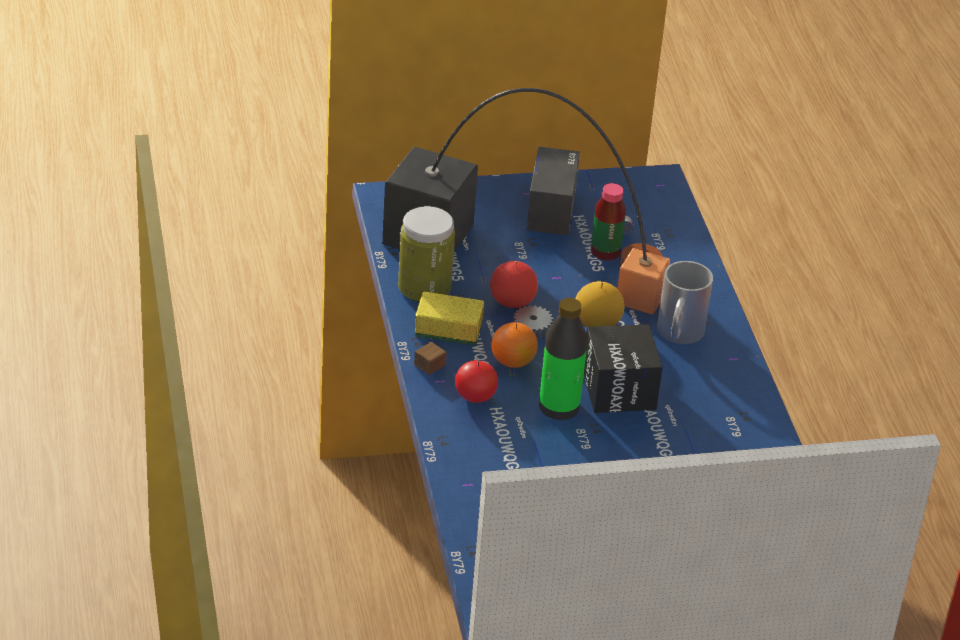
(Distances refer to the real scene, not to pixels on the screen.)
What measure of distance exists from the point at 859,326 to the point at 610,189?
4.437 ft

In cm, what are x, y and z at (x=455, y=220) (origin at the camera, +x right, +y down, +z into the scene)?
(-3.7, -14.9, 353.9)

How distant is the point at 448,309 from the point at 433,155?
0.938 ft

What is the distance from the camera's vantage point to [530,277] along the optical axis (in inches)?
136.10

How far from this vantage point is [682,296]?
11.137 feet

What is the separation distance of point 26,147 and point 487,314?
189.3 centimetres

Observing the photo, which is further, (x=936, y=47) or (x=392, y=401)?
(x=936, y=47)

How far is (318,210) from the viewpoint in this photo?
4.941m

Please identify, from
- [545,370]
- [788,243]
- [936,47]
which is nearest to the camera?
[545,370]

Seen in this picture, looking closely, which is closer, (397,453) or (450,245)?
(450,245)

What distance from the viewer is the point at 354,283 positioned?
4098 millimetres

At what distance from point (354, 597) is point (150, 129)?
1472 millimetres

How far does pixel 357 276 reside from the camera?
4.089 meters

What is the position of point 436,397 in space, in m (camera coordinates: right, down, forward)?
(-0.061, 0.109, 3.321)

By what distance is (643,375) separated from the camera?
10.774ft

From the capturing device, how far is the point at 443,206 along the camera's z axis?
3499mm

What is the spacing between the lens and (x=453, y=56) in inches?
151.18
